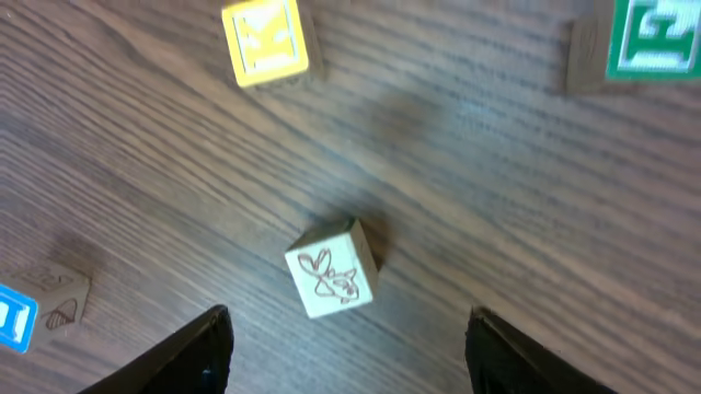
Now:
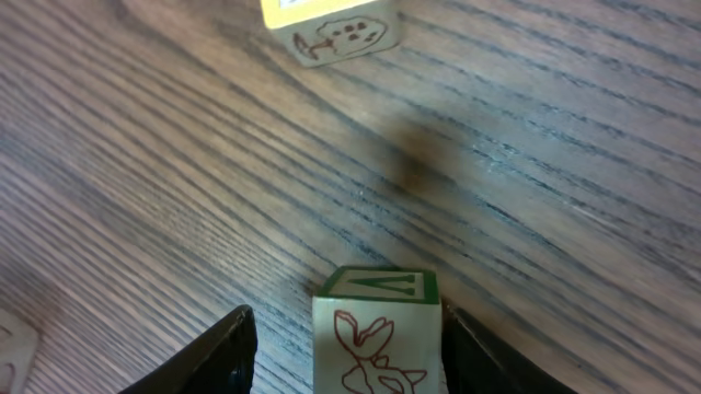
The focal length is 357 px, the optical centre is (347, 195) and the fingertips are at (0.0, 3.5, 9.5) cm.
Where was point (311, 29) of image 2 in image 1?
[265, 83]
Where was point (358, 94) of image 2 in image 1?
[300, 114]
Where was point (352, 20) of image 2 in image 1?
[290, 77]
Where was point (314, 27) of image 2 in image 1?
[267, 82]
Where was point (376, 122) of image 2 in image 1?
[312, 131]
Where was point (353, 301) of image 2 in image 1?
[305, 247]
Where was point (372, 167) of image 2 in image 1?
[312, 161]
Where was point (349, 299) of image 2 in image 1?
[303, 246]
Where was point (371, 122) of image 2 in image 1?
[310, 131]
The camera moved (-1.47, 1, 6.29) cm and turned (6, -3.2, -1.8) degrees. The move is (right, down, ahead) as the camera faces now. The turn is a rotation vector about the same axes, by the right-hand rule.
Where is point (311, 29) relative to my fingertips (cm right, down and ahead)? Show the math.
Match in image 1: (265, 83)
Lens distortion: small
Without the rotation = (265, 83) rotated by (-6, 3.2, 1.8) degrees = (290, 122)
Disparity in y = 122 - 29 = 93 px
Pixels from centre = 122 - 195 = -73 px
Depth = (focal length · move down - pixels from centre · move ahead) / disparity = (357 · 1 - (-73) · 6.29) / 93 = (357 - (-459.17)) / 93 = 816.17 / 93 = 8.8 cm
Right of the camera = (x - centre x) · depth / focal length = (311 - 347) · 8.8 / 357 = -0.9 cm
Down from the camera = (y - centre y) · depth / focal length = (29 - 195) · 8.8 / 357 = -4.1 cm
Offset = (right, down, depth) - fingertips = (-0.9, -4.1, 8.8) - (0.0, 3.5, 9.5) = (-0.9, -7.6, -0.7) cm
If I closed now, would that point be between the fingertips? no
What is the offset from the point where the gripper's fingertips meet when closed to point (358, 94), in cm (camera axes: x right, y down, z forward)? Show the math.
Match in image 1: (300, 114)
Lens distortion: small
Without the rotation = (300, 114) rotated by (-6, 3.2, 1.8) degrees = (323, 152)
Disparity in y = 152 - 94 = 58 px
Pixels from centre = 152 - 195 = -43 px
Depth = (focal length · move down - pixels from centre · move ahead) / disparity = (357 · 1 - (-43) · 6.29) / 58 = (357 - (-270.47)) / 58 = 627.47 / 58 = 10.8 cm
Right of the camera = (x - centre x) · depth / focal length = (358 - 347) · 10.8 / 357 = 0.3 cm
Down from the camera = (y - centre y) · depth / focal length = (94 - 195) · 10.8 / 357 = -3.1 cm
Offset = (right, down, depth) - fingertips = (0.3, -3.1, 10.8) - (0.0, 3.5, 9.5) = (0.3, -6.6, 1.3) cm
If I closed now, would that point be between the fingertips? no
